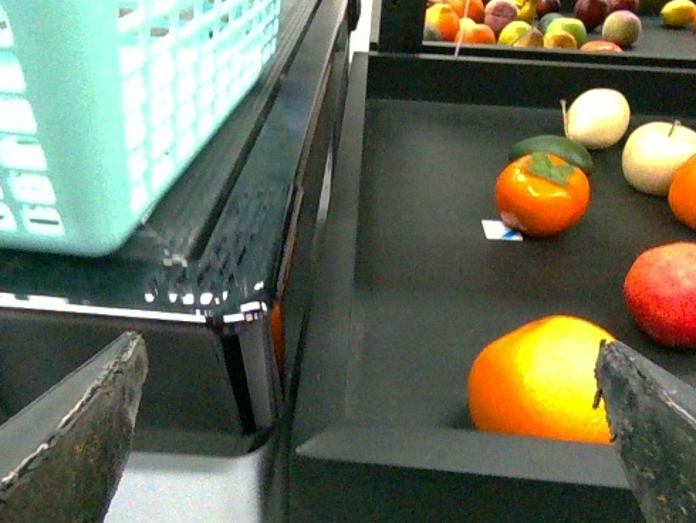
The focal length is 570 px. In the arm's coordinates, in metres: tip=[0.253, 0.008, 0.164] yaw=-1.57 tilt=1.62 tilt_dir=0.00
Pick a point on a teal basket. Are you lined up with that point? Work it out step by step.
Teal basket: pixel (78, 61)
Where the gripper would land if lowered vertically: (355, 505)
Error right in the picture ≈ -0.075 m
Error up in the picture ≈ 0.079 m
Picture right, in the arm's axes = (cos(yaw), sin(yaw)) = (cos(-1.57), sin(-1.57)) = (0.001, -1.000)
Picture up, in the arm's axes = (-sin(yaw), cos(yaw)) = (1.000, 0.001)
Move = error right × picture right + error up × picture up = -0.075 × (0.001, -1.000) + 0.079 × (1.000, 0.001) = (0.079, 0.075) m
Goal = tip + move = (0.253, 0.008) + (0.079, 0.075) = (0.332, 0.083) m
Distance to move = √(0.079² + 0.075²) = 0.109 m
Lined up (within 0.02 m)? 0.109 ≥ 0.02, so no
